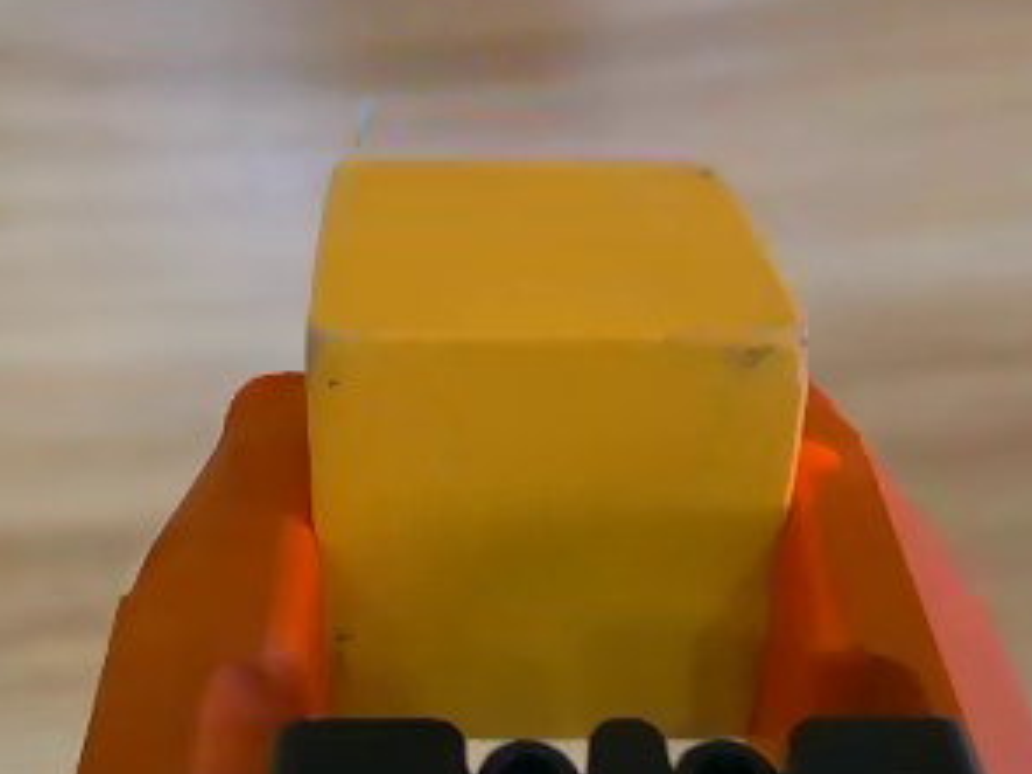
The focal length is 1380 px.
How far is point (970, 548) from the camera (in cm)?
25.2
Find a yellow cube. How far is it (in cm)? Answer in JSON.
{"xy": [554, 348], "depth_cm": 10.9}
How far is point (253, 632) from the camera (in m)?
0.104
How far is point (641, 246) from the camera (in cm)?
12.4
